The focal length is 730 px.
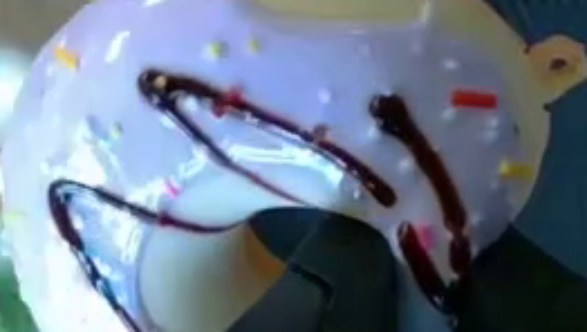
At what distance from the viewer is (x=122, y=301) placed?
0.350ft

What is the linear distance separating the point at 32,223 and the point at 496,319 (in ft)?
0.234

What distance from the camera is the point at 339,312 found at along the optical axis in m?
0.068

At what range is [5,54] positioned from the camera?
271mm

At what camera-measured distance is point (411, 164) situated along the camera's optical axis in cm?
8.5

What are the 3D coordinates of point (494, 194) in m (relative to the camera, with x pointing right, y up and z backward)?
(0.024, -0.003, -0.085)

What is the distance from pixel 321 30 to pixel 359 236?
2.5 cm

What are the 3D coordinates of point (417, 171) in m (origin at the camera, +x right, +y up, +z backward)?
(0.015, -0.001, -0.085)

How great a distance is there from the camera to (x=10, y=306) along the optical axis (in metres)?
0.258

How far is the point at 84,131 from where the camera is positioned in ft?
0.334

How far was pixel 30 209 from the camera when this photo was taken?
11.0 centimetres

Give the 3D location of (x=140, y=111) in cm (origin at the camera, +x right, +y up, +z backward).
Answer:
(-2.0, 0.7, -9.7)

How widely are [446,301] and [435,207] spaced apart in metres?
0.011

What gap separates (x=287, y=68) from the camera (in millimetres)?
88

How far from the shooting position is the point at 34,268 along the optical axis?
0.112 m
